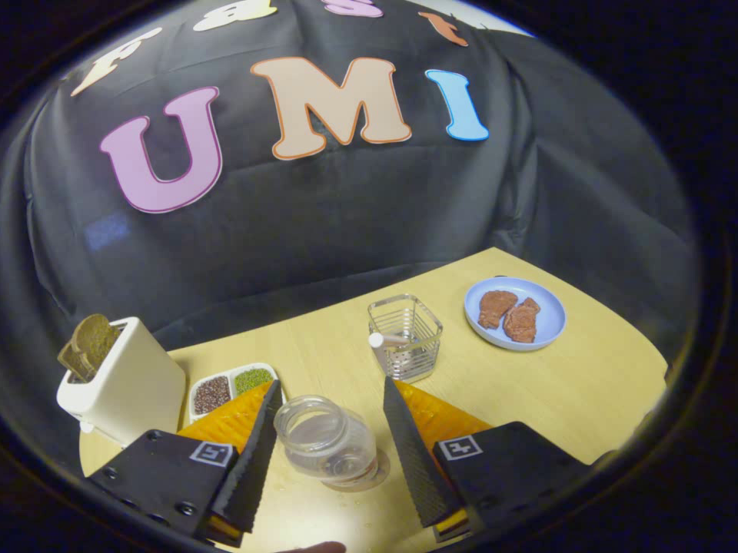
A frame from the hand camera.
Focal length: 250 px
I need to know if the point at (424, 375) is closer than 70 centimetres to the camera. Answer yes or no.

yes

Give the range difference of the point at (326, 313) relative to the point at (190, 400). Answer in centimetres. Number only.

22.8

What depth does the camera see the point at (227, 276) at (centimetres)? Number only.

51.4

